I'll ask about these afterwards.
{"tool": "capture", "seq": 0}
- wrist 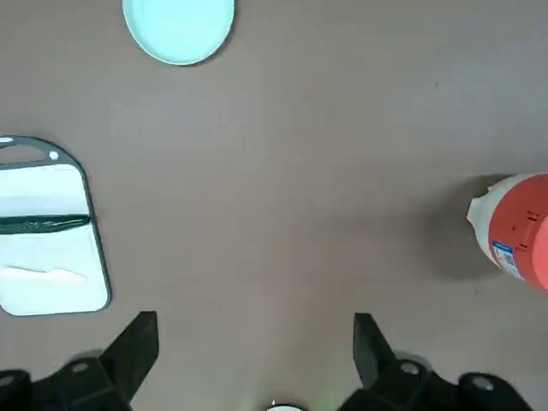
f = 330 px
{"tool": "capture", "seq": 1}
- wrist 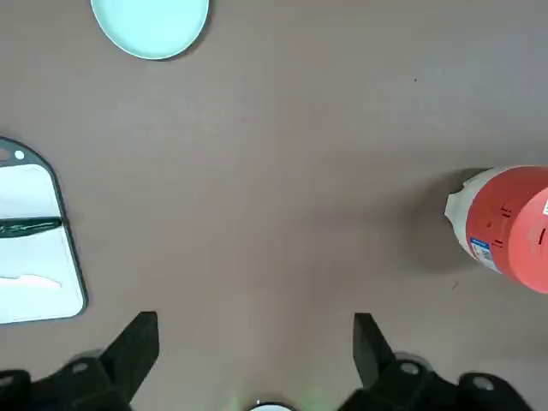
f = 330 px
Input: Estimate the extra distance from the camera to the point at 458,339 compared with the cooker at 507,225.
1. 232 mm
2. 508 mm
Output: 1
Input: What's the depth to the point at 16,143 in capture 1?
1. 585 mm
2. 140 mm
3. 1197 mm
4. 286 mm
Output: 1
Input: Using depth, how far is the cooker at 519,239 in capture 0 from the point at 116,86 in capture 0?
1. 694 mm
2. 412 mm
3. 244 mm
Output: 1
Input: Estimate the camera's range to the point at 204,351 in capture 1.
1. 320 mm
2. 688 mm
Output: 2
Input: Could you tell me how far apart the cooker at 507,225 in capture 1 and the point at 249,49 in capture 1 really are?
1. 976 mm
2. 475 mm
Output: 2
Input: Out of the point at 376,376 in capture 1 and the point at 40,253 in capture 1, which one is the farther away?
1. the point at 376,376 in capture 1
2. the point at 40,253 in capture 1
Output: 2
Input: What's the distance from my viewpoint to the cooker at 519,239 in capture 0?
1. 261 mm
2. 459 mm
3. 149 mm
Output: 2
